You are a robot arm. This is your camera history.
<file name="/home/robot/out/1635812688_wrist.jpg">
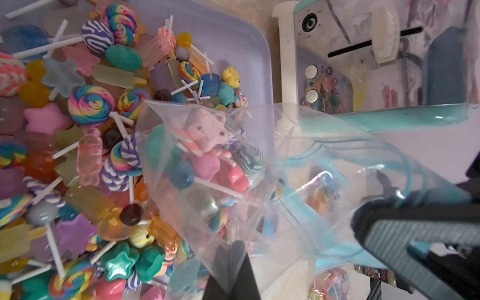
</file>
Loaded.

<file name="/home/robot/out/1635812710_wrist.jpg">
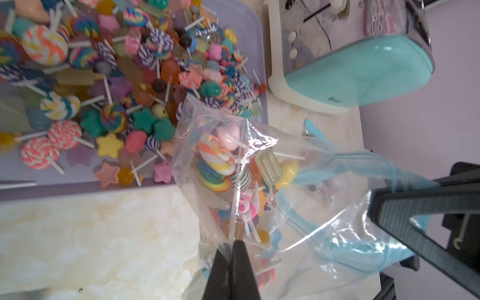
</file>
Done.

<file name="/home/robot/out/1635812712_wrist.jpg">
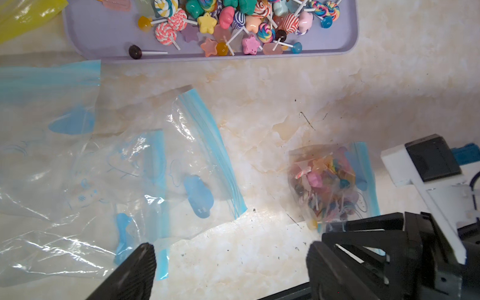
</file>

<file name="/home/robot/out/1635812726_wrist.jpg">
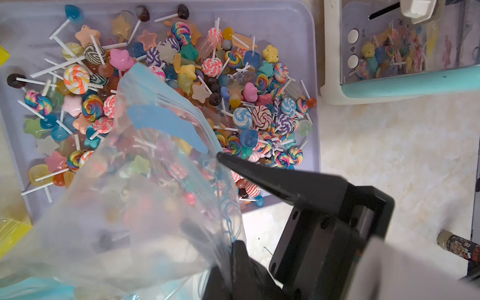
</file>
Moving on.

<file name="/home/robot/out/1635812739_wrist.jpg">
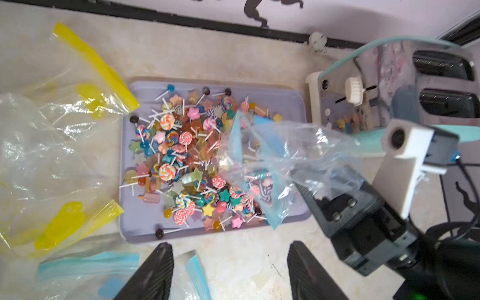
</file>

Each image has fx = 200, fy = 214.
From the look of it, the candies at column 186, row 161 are 346 mm from the camera.
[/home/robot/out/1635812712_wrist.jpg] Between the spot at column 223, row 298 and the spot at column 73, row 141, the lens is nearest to the spot at column 73, row 141.
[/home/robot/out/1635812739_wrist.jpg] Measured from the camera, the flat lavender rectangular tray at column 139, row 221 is 341 mm away.
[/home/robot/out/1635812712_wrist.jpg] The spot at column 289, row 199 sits 298 mm from the camera.
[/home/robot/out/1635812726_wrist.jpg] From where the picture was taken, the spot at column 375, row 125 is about 362 mm away.
